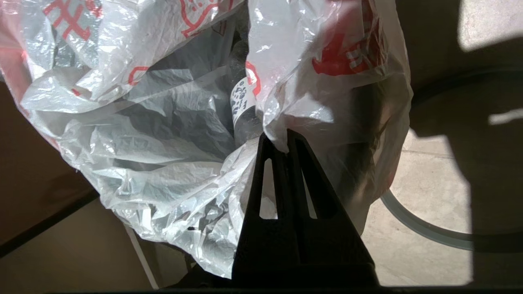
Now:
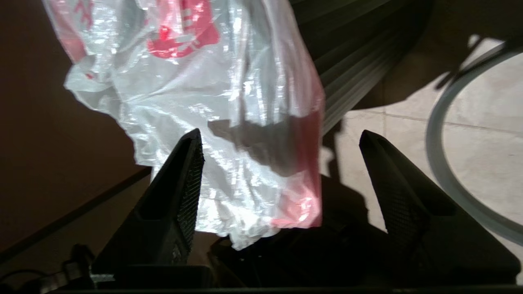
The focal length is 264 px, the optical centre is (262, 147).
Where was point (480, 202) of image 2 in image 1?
[411, 213]
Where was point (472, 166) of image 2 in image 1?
[405, 184]
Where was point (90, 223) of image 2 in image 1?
out of view
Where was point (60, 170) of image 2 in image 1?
out of view
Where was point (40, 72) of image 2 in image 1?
out of view
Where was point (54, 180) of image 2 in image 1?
out of view
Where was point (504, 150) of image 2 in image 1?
[427, 169]
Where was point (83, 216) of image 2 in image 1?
out of view
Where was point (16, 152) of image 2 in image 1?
out of view
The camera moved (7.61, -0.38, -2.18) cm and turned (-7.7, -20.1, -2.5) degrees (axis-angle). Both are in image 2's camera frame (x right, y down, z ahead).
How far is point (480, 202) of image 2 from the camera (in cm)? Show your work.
Match in image 1: (411, 213)
Lens distortion: small
With the camera's turn undone = (411, 213) rotated by (7.7, 20.1, 2.5) degrees = (559, 202)
Parallax in x = 559 - 480 = 79 px
Pixels from centre = 559 - 262 = 297 px
Depth = (focal length * move right - pixels from centre * move ahead) / parallax = (264 * 7.61 - 297 * (-2.18)) / 79 = (2009.04 - (-647.46)) / 79 = 2656.5 / 79 = 33.6 cm
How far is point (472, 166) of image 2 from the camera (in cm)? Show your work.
Match in image 1: (405, 184)
Lens distortion: small
With the camera's turn undone = (405, 184) rotated by (7.7, 20.1, 2.5) degrees = (555, 165)
Parallax in x = 555 - 472 = 83 px
Pixels from centre = 555 - 262 = 293 px
Depth = (focal length * move right - pixels from centre * move ahead) / parallax = (264 * 7.61 - 293 * (-2.18)) / 83 = (2009.04 - (-638.74)) / 83 = 2647.78 / 83 = 31.9 cm
